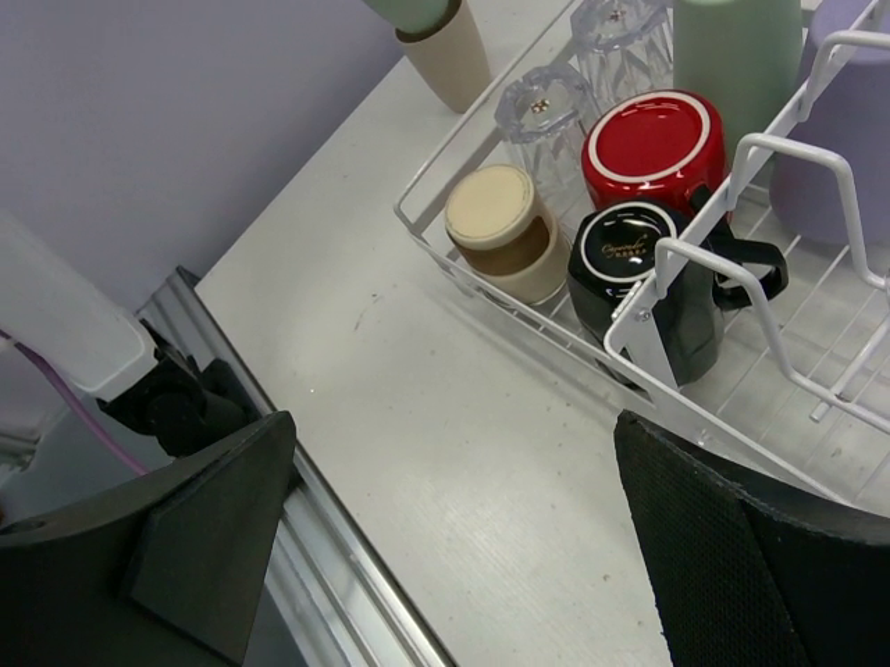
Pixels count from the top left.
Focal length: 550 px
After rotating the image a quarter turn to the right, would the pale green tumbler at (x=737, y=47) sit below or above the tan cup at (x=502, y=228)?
below
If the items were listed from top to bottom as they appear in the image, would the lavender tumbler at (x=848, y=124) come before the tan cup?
yes
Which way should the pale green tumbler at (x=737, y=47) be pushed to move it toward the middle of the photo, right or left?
left
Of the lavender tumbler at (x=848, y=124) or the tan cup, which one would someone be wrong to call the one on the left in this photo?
the lavender tumbler
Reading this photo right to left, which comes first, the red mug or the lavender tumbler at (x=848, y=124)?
the lavender tumbler
